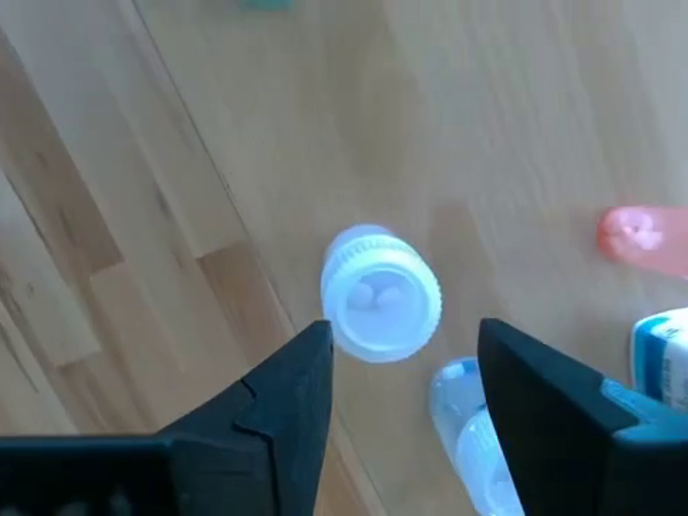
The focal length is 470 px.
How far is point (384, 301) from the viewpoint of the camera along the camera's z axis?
12.3 centimetres

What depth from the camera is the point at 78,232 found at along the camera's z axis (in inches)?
12.68

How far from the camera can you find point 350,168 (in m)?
0.176

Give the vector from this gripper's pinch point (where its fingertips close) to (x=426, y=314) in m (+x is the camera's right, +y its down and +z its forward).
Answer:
(0.006, -0.004, 0.015)

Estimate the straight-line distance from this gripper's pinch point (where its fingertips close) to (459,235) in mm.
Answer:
82

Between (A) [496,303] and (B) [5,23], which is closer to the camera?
(A) [496,303]

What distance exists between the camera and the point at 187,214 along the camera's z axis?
1.058 ft

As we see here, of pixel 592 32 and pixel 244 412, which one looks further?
pixel 592 32

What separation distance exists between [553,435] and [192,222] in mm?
291

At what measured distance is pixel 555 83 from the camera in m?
0.172

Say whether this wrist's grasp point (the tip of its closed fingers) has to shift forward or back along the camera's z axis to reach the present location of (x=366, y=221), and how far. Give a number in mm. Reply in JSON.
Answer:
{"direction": "forward", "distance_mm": 70}

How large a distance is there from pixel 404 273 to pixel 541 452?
0.188 ft

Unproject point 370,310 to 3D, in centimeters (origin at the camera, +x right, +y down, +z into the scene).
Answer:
(0.7, 1.4, 12.3)

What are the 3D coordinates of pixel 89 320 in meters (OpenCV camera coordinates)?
(-0.177, 0.044, 0.331)

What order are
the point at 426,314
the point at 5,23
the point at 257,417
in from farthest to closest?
1. the point at 5,23
2. the point at 426,314
3. the point at 257,417

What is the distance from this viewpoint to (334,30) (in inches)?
6.62

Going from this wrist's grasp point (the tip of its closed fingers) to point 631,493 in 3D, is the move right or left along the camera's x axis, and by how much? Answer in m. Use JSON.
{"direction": "right", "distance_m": 0.018}

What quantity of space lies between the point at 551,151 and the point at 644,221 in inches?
1.68

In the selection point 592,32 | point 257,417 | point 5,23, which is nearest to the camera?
point 257,417

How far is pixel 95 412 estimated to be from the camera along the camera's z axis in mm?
341

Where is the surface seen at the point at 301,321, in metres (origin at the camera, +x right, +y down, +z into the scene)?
(-0.030, 0.046, 0.335)

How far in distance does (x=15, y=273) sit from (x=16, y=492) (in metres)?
0.350

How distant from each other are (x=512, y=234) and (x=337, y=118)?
8.2cm

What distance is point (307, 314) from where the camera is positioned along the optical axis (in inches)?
13.12

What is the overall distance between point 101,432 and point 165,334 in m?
0.088

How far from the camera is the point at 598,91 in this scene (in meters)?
0.173
